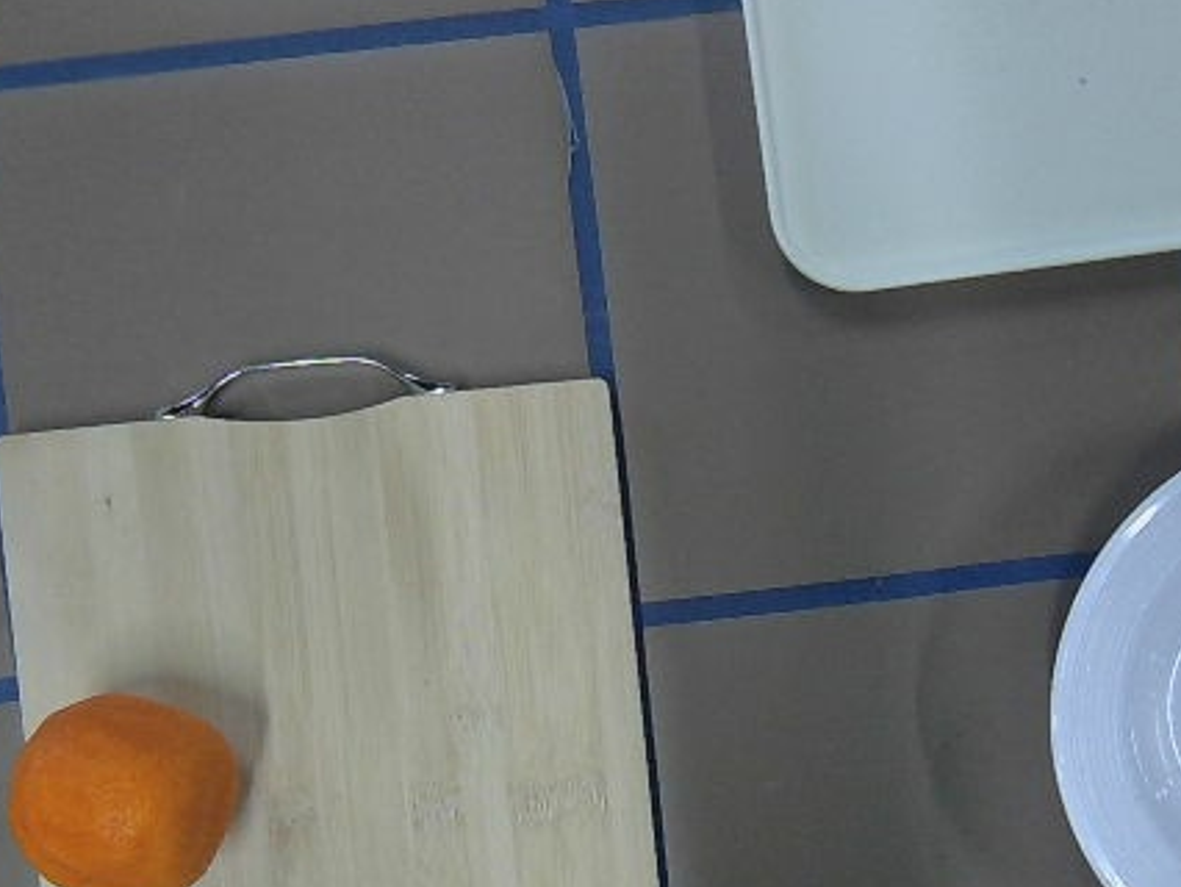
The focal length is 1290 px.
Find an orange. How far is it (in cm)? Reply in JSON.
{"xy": [128, 783], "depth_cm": 43.9}
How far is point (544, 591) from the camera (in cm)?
50.6
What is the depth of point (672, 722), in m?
0.517
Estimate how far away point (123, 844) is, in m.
0.438
